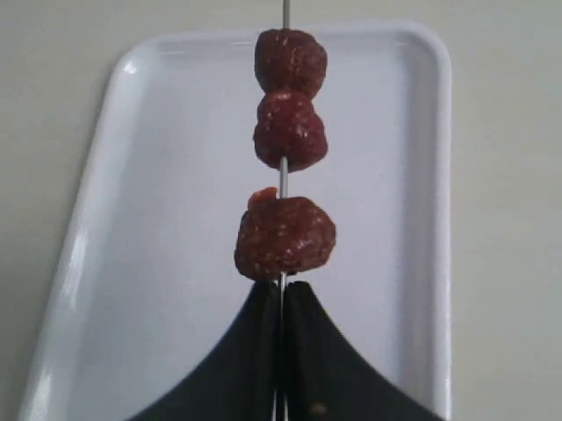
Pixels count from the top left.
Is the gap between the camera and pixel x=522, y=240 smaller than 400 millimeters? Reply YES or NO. YES
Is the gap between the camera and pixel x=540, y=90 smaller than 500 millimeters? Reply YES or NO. YES
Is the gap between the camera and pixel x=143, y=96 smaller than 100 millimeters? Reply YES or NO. NO
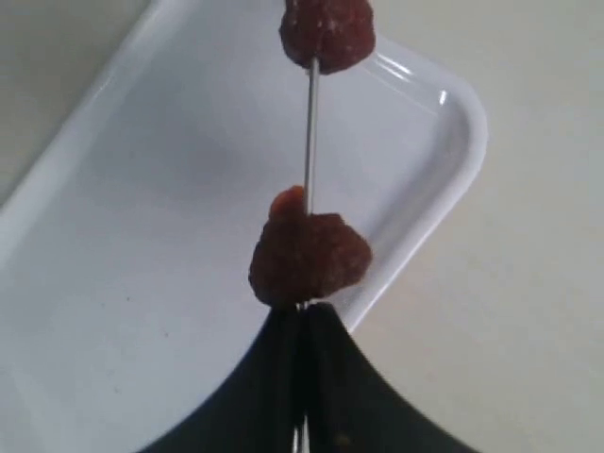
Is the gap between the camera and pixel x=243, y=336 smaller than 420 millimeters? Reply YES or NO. YES
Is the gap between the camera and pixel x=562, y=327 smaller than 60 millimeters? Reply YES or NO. NO
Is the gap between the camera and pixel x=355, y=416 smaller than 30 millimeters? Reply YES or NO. NO
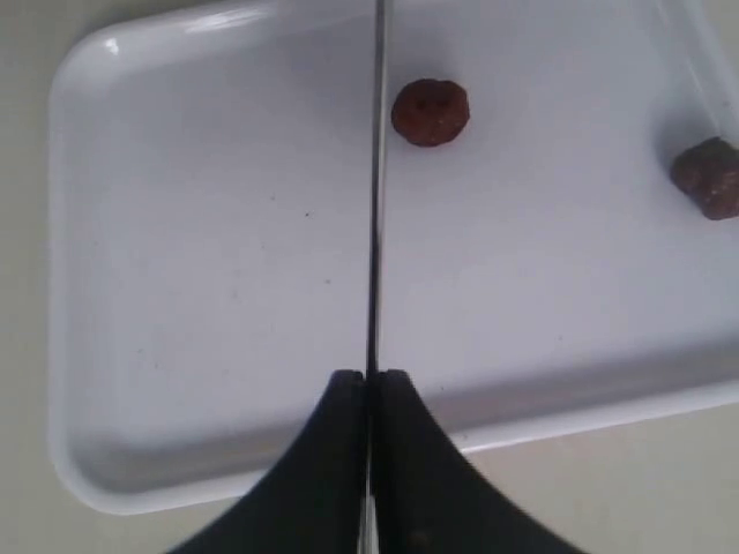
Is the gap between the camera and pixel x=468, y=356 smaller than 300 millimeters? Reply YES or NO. YES
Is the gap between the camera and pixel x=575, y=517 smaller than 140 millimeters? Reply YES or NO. NO
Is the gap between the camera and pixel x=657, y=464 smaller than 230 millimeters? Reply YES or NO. YES
